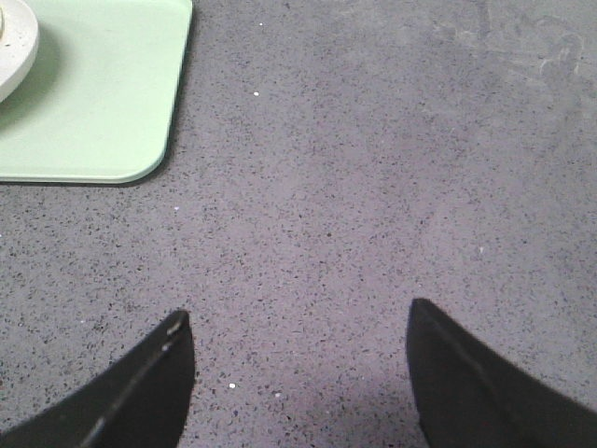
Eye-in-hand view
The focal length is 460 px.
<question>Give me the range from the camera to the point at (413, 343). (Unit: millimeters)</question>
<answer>108 millimeters</answer>
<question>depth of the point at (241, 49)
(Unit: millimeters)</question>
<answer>466 millimeters</answer>
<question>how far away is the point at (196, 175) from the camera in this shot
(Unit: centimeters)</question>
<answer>36.9 centimeters</answer>
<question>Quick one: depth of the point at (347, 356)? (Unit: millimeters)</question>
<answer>291 millimeters</answer>
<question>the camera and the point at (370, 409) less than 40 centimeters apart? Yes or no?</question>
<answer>Yes</answer>
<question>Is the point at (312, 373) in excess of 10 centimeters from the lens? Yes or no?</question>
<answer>Yes</answer>
